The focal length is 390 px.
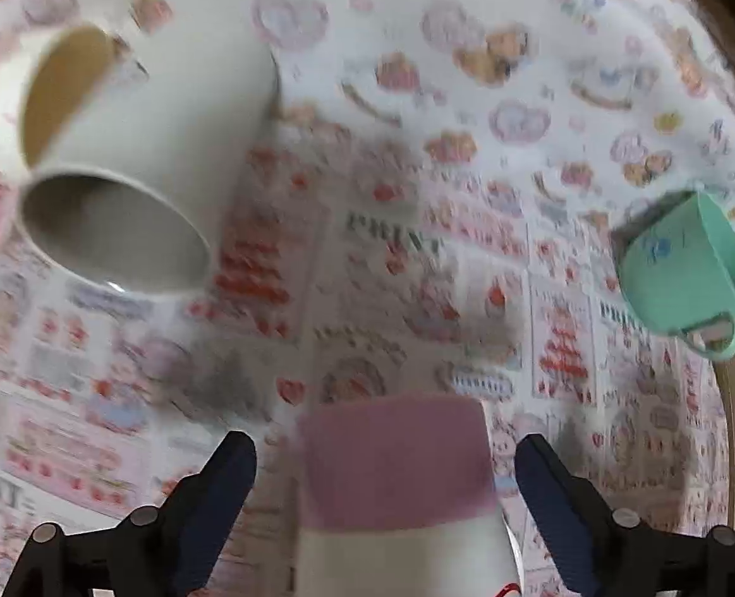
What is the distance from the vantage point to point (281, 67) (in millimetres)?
172

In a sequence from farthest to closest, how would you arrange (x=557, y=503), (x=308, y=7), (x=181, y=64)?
(x=308, y=7) → (x=181, y=64) → (x=557, y=503)

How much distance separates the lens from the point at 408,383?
0.169 meters

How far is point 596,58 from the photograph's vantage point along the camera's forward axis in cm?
13.6

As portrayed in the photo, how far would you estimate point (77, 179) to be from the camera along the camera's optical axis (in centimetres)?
12.4

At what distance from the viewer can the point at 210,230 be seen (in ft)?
0.372

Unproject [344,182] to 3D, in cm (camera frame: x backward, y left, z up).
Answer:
(-20.2, 1.3, 6.2)

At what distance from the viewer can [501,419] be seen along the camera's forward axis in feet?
0.577

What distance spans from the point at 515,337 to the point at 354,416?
0.128 m

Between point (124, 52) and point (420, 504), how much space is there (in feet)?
0.787

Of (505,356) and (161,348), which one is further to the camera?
(505,356)

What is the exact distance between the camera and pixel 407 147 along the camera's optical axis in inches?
8.73

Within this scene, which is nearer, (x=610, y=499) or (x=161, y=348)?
(x=161, y=348)

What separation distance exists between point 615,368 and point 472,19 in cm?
22.0

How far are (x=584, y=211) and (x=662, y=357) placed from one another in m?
0.129

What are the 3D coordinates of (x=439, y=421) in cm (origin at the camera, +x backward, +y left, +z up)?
(-9.8, -1.9, -3.2)

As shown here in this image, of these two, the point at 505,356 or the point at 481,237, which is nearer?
the point at 505,356

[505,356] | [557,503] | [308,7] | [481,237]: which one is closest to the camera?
[557,503]

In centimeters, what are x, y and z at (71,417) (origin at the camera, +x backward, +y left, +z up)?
(-12.0, 12.4, -4.6)

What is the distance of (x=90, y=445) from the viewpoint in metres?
0.119

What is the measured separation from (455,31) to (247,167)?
0.123 m

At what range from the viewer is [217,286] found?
16.2 cm

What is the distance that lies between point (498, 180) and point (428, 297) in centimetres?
10.7
